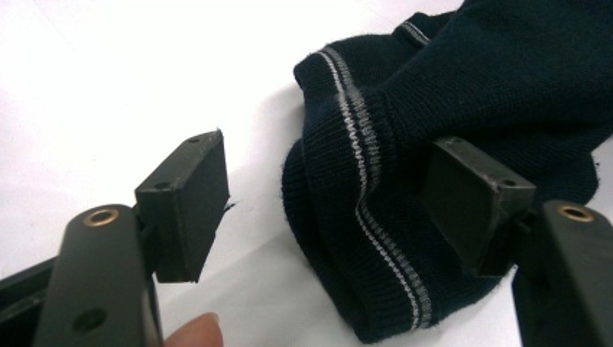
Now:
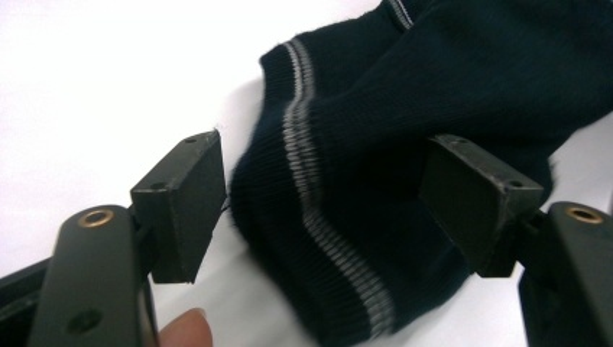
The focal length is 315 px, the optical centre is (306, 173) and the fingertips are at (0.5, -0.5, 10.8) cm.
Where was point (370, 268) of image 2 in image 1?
[411, 262]
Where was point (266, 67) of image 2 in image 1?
[303, 73]
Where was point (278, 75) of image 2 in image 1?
[316, 79]
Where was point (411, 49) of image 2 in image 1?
[453, 37]
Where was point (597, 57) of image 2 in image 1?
out of view
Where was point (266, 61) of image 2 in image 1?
[302, 68]
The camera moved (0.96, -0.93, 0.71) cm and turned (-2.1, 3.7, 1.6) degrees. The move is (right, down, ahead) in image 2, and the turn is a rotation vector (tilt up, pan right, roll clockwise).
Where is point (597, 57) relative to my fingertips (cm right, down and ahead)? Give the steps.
Same point in image 1: out of view, so can't triangulate
Depth ~ 12.3 cm
Right of the camera ~ 11.5 cm
Down from the camera ~ -4.6 cm
From the fingertips = (right, down, depth) - fingertips = (11.5, -4.6, 12.3) - (0.5, -0.5, 10.8) = (11.0, -4.1, 1.5) cm
Would closing now pinch that exact spot? no
